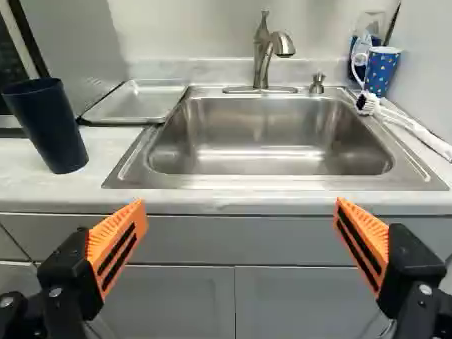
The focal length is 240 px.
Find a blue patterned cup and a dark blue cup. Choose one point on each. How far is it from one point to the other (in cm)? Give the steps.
Blue patterned cup: pixel (382, 71), depth ~ 71.5 cm
Dark blue cup: pixel (47, 126), depth ~ 41.0 cm
Offset in the image plane ~ 79.2 cm
Depth offset = 71.5 - 41.0 = 30.5 cm
Straight-line distance = sqrt(offset in the image plane**2 + depth offset**2) = sqrt(79.2**2 + 30.5**2) = 84.9 cm
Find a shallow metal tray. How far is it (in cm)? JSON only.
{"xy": [134, 103], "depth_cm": 74.6}
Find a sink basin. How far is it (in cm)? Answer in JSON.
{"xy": [271, 141], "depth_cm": 85.6}
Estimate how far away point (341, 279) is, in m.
0.523
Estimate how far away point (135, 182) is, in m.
0.448
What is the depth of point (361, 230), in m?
0.139
